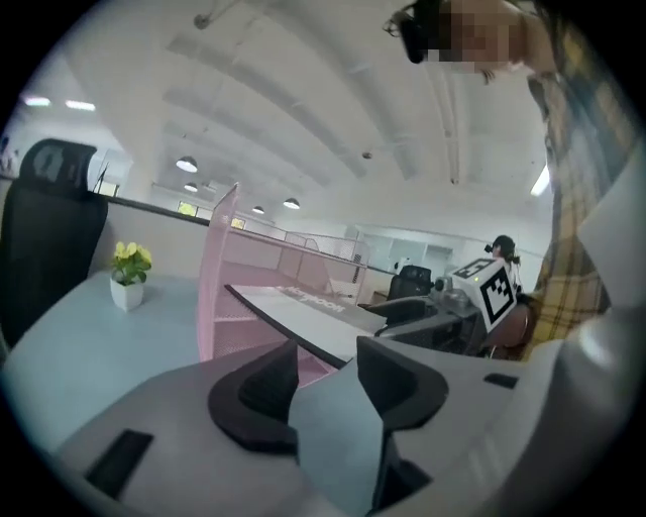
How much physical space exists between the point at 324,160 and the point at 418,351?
4352 millimetres

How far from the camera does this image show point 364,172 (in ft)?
11.966

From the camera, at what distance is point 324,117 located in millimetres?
2321

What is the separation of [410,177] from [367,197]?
1180 millimetres

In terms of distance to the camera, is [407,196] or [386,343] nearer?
[386,343]

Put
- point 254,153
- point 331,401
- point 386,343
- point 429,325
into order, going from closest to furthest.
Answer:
point 386,343 → point 429,325 → point 331,401 → point 254,153

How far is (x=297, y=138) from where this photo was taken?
2.981 meters

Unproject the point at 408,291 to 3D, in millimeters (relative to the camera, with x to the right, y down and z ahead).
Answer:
(818, 315, 1399)

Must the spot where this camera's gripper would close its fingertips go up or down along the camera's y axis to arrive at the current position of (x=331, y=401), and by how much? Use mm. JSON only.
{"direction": "down", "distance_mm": 194}

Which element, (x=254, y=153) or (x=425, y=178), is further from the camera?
(x=254, y=153)

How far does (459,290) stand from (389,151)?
144.99 inches

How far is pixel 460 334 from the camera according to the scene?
13.0 centimetres

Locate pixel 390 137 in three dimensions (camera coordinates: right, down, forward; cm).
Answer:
(121.9, -233.2, 232.5)

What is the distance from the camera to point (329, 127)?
2546 millimetres

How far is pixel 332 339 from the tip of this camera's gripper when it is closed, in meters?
0.019

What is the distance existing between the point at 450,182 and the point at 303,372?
13.563ft

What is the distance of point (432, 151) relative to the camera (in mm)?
2227

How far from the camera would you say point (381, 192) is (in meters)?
3.585

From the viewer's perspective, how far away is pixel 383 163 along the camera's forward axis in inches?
123.17

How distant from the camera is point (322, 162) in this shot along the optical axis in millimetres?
3610

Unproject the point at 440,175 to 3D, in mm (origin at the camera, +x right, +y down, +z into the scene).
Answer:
(2545, -1888, 2666)

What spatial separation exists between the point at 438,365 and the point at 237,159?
5.438 metres

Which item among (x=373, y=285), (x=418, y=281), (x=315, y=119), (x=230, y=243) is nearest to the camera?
(x=230, y=243)

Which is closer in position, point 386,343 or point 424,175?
point 386,343

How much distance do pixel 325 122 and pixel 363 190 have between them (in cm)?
196.1

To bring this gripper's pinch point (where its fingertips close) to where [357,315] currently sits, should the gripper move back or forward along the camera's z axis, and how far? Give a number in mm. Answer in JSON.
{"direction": "forward", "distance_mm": 82}

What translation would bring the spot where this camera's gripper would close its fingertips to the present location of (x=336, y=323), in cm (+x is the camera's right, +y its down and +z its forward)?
(0.3, 1.6, 4.7)
